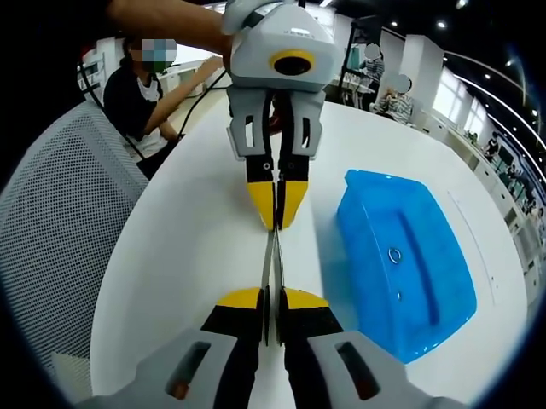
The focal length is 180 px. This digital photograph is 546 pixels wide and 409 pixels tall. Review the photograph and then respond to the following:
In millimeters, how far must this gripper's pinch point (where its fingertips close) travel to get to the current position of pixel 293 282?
18

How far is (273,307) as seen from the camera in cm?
12.6

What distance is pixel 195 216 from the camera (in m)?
0.174

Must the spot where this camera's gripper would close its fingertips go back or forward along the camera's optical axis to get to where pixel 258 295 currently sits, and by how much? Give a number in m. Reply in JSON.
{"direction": "back", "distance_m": 0.027}

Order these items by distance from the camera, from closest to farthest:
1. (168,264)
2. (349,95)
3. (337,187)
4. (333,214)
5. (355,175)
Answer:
(168,264)
(355,175)
(333,214)
(337,187)
(349,95)

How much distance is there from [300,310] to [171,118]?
3122mm

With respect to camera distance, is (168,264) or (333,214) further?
(333,214)

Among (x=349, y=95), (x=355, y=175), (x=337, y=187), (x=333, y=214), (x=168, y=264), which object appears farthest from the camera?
(x=349, y=95)

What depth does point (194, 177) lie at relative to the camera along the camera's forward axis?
0.702 ft

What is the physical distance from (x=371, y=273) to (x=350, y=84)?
2.182 meters

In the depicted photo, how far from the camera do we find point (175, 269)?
0.133m

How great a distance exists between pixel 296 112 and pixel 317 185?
10.9cm

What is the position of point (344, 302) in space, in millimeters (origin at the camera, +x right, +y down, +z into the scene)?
(58, 78, 128)

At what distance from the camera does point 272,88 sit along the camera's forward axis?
12.3cm

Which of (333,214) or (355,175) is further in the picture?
(333,214)

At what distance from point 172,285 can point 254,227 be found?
9.4 cm

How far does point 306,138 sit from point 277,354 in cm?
17.4

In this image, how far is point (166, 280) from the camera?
0.410ft

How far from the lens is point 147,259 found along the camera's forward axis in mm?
134

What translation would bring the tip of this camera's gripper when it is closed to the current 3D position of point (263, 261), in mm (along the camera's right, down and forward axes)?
(-13, -17, 24)

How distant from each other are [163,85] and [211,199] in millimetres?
3361

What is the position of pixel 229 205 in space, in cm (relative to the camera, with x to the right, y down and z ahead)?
(-4.8, -0.3, 18.8)

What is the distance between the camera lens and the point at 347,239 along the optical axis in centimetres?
16.0

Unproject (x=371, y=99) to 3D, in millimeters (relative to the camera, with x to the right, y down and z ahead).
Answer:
(1228, -1382, 1724)

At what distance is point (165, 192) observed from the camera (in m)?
0.192

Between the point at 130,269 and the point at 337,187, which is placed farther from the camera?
the point at 337,187

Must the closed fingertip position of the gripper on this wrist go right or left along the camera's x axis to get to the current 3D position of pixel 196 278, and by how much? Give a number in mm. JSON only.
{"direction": "left", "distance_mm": 68}
